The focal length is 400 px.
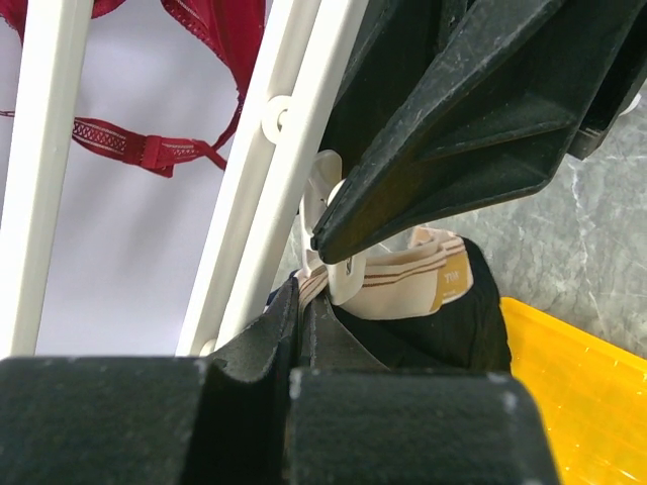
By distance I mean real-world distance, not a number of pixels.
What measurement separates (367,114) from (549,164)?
0.197 feet

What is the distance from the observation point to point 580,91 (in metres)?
0.105

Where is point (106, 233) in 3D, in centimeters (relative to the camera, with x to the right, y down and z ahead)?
(-23.9, -1.2, 43.7)

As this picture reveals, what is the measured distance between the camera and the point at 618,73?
0.113 m

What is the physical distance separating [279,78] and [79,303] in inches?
17.03

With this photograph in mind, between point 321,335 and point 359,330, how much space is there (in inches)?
2.92

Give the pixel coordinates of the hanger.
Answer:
[278, 141]

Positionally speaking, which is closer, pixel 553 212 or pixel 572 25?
pixel 572 25

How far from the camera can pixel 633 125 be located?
1.594 ft

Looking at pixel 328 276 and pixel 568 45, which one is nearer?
pixel 568 45

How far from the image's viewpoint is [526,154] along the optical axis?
4.89 inches

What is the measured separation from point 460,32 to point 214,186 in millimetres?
484

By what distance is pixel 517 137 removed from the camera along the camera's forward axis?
4.36 inches

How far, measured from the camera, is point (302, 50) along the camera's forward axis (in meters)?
0.109

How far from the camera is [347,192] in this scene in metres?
0.103

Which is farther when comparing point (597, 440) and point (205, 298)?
point (597, 440)

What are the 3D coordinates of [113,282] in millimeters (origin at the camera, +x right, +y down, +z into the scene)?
(-243, 44, 459)

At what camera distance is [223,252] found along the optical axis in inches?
4.69
